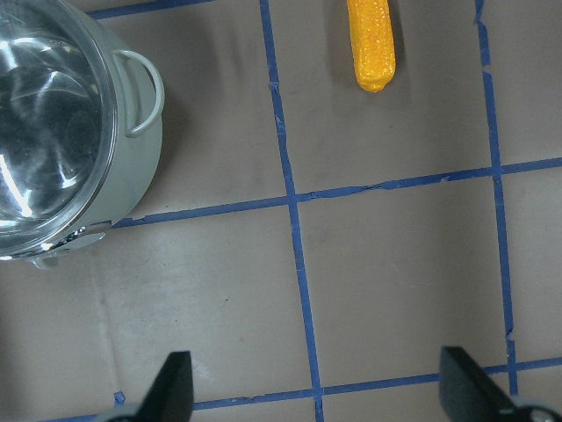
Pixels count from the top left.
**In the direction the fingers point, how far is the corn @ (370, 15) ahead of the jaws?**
11in.

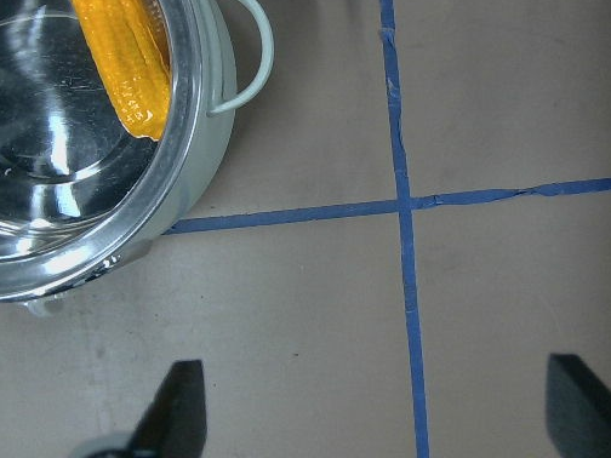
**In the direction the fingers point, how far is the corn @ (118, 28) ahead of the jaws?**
7in.

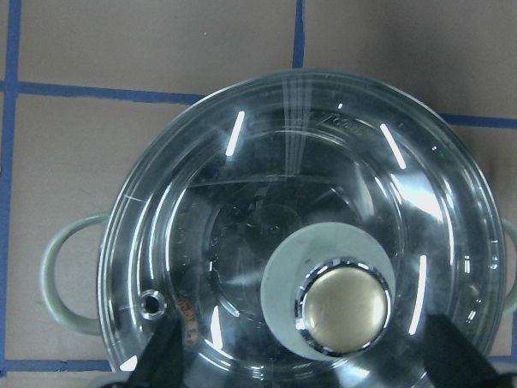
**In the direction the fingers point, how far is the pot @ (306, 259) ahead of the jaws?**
1in.

